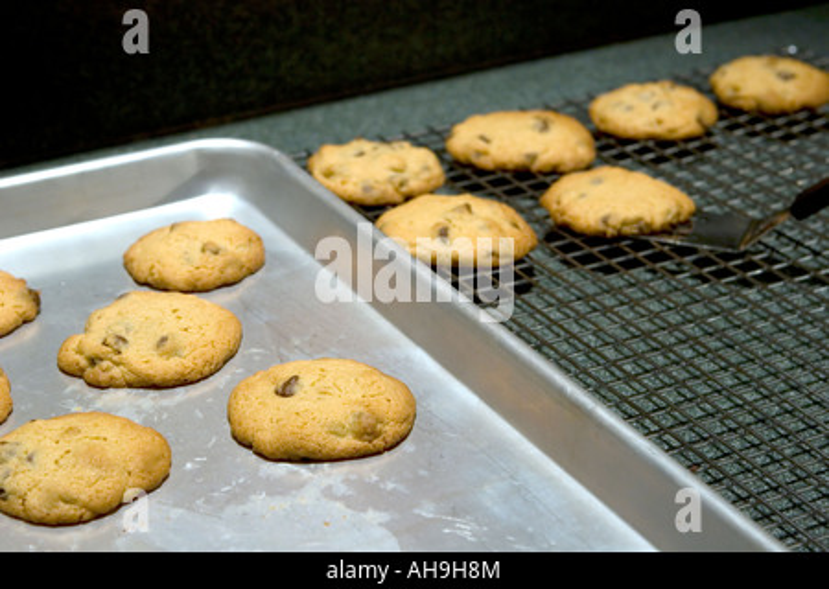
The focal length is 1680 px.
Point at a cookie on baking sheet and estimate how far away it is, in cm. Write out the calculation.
Location: (321, 411)
Opposite edges: (227, 411), (415, 409)
Span in the image = √((415 - 227)² + (411 - 409)²) = 188 px
Real span ≈ 6.8 cm
Distance from the camera = focal length · real span / span in the image = 1680 · 6.8 / 188 = 60.8 cm
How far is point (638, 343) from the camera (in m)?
0.656
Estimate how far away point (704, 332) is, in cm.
66.2
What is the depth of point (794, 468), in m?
0.587
